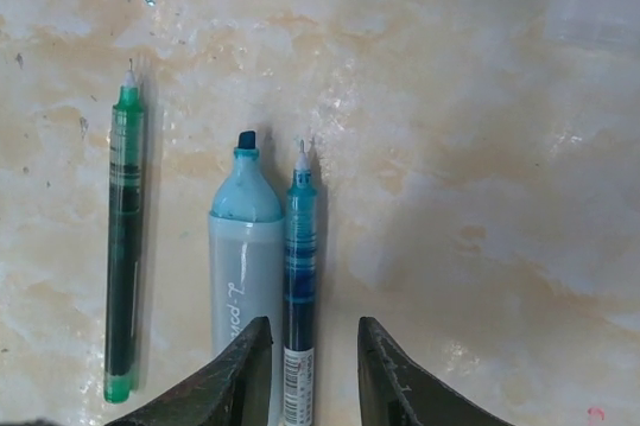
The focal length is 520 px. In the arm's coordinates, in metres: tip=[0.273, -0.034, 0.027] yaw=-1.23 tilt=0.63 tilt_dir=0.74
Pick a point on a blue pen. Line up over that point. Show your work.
Blue pen: pixel (302, 195)
Where the gripper would land: (330, 307)
Error right in the image ≈ -0.006 m
Error up in the image ≈ 0.037 m
Image right, in the arm's axes = (cos(yaw), sin(yaw)) = (cos(-1.23), sin(-1.23)) = (0.334, -0.942)
Image up, in the arm's axes = (-sin(yaw), cos(yaw)) = (0.942, 0.334)
Move = error right × image right + error up × image up = -0.006 × (0.334, -0.942) + 0.037 × (0.942, 0.334) = (0.033, 0.018) m
Goal = tip + move = (0.273, -0.034) + (0.033, 0.018) = (0.306, -0.016) m
Distance to move = √(0.033² + 0.018²) = 0.038 m
Already lined up (within 0.02 m)? 0.038 ≥ 0.02, so no
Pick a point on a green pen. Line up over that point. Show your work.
Green pen: pixel (127, 110)
Where the gripper would land: (330, 307)
Error right in the image ≈ -0.062 m
Error up in the image ≈ 0.060 m
Image right, in the arm's axes = (cos(yaw), sin(yaw)) = (cos(-1.23), sin(-1.23)) = (0.334, -0.942)
Image up, in the arm's axes = (-sin(yaw), cos(yaw)) = (0.942, 0.334)
Move = error right × image right + error up × image up = -0.062 × (0.334, -0.942) + 0.060 × (0.942, 0.334) = (0.036, 0.078) m
Goal = tip + move = (0.273, -0.034) + (0.036, 0.078) = (0.309, 0.044) m
Distance to move = √(0.036² + 0.078²) = 0.086 m
Already lined up (within 0.02 m)? 0.086 ≥ 0.02, so no
